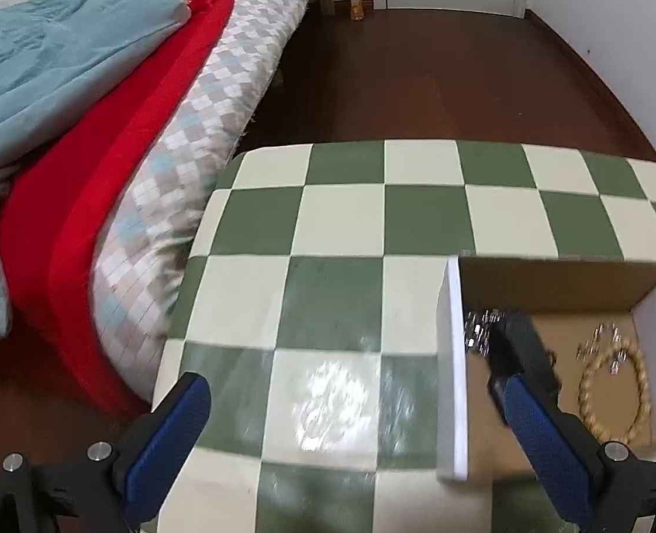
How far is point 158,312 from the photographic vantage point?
0.287m

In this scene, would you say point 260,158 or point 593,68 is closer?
point 260,158

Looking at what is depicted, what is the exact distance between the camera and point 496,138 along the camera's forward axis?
3.081ft

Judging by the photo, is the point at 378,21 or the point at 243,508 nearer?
the point at 243,508

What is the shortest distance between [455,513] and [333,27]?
1941 mm

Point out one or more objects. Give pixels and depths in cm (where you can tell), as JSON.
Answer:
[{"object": "box", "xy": [558, 277], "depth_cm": 18.5}, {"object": "bracelet", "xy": [616, 394]}, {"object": "blue duvet", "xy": [20, 107]}]

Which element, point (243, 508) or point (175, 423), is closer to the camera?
point (175, 423)

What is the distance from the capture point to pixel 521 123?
97.4cm

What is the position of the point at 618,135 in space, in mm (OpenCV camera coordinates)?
(1042, -485, 916)

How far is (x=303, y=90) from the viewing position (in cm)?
119.4

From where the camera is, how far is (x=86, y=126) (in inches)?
14.97

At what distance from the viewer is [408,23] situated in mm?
1500

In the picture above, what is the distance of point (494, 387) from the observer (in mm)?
198

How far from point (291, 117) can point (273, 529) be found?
1.136 metres

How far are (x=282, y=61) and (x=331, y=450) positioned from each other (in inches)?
61.32

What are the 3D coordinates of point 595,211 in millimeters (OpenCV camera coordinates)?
(248, -53, 264)

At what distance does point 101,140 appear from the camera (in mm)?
354

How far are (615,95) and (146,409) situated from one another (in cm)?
163.5
